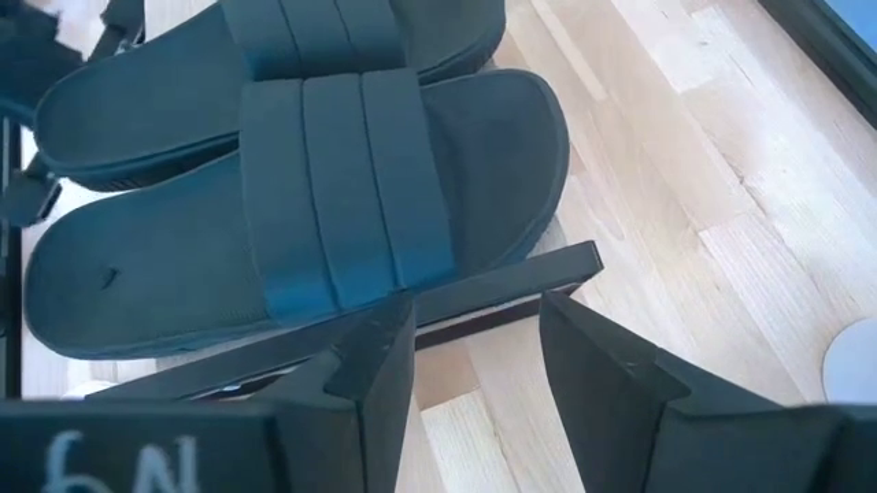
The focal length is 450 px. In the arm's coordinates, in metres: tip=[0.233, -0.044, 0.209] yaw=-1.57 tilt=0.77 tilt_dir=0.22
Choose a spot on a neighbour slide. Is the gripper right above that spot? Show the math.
Neighbour slide: pixel (144, 289)
Spot straight below the gripper: (516, 391)
Gap right in the picture ≈ -0.150 m
Gap up in the picture ≈ 0.030 m
Picture right, in the arm's axes = (cos(yaw), sin(yaw)) = (cos(-1.57), sin(-1.57)) = (0.001, -1.000)
Picture up, in the arm's axes = (-sin(yaw), cos(yaw)) = (1.000, 0.001)
Move = gap right · picture right + gap up · picture up = -0.150 · (0.001, -1.000) + 0.030 · (1.000, 0.001) = (0.030, 0.150) m
Goal = tip + move = (0.233, -0.044) + (0.030, 0.150) = (0.263, 0.106) m
Distance to move = √(0.030² + 0.150²) = 0.153 m
Lined up (within 0.02 m)? 0.153 ≥ 0.02, so no
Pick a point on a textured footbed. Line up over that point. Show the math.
Textured footbed: pixel (139, 117)
Spot straight below the gripper: (516, 391)
Gap right in the picture ≈ -0.174 m
Gap up in the picture ≈ 0.120 m
Picture right, in the arm's axes = (cos(yaw), sin(yaw)) = (cos(-1.57), sin(-1.57)) = (0.001, -1.000)
Picture up, in the arm's axes = (-sin(yaw), cos(yaw)) = (1.000, 0.001)
Move = gap right · picture right + gap up · picture up = -0.174 · (0.001, -1.000) + 0.120 · (1.000, 0.001) = (0.120, 0.174) m
Goal = tip + move = (0.233, -0.044) + (0.120, 0.174) = (0.353, 0.130) m
Distance to move = √(0.120² + 0.174²) = 0.211 m
Lined up already (within 0.02 m)? 0.211 ≥ 0.02, so no
